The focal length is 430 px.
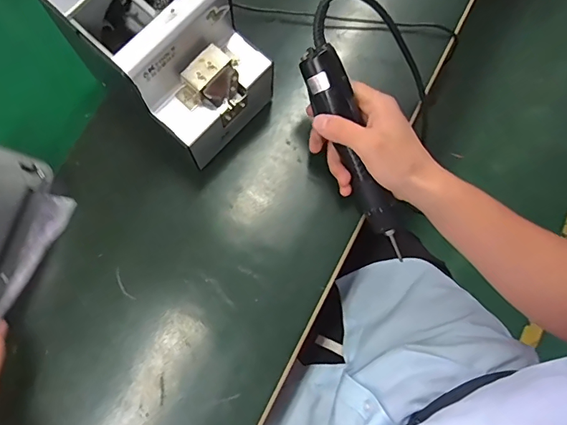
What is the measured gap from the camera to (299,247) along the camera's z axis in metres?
0.482

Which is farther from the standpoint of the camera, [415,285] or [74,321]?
[415,285]

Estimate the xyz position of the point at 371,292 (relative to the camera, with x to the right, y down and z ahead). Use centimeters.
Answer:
(11.7, 11.0, 58.7)

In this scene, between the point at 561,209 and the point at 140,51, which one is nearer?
the point at 140,51

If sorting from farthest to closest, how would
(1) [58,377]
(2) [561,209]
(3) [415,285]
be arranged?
(2) [561,209] → (3) [415,285] → (1) [58,377]

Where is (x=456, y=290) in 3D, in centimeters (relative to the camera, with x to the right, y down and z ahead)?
(23.7, 10.9, 60.9)

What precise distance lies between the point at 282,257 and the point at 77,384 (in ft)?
0.846

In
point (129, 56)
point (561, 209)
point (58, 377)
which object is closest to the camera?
point (129, 56)

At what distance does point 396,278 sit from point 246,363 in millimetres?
248

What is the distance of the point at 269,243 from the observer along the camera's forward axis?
482mm

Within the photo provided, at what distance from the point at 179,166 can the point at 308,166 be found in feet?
0.489

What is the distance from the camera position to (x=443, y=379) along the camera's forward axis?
1.540ft

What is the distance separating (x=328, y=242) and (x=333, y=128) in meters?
0.130

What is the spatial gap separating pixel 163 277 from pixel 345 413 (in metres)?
0.254

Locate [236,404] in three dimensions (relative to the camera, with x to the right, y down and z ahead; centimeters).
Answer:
(-5.0, 20.3, 43.9)

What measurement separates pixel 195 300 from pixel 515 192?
3.495ft

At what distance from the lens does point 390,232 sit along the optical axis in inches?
19.00

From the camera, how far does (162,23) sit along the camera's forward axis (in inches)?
14.76

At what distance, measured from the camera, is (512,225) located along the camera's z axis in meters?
0.449

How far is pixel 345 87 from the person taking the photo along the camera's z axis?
43.8cm

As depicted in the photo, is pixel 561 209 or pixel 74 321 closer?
pixel 74 321

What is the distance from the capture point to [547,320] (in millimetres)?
464

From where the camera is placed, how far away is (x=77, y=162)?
482 millimetres
